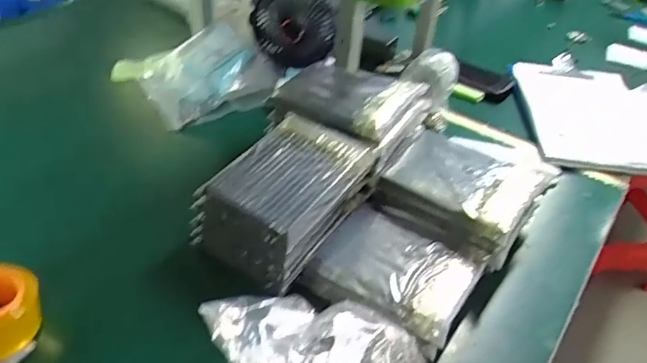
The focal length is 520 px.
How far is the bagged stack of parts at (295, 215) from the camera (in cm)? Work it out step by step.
Edge pixels: (334, 130), (223, 262)
Physical size ≈ 22.3 cm
Size in the image = √((334 − 223)² + (262 − 130)²) = 172 px
Depth = focal length × physical size ÷ size in the image = 520 × 22.3 ÷ 172 = 67.4 cm
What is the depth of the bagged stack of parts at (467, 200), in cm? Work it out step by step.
Edge pixels: (406, 149), (525, 223)
Physical size ≈ 18.7 cm
Size in the image = √((525 − 406)² + (223 − 149)²) = 140 px
Depth = focal length × physical size ÷ size in the image = 520 × 18.7 ÷ 140 = 69.5 cm
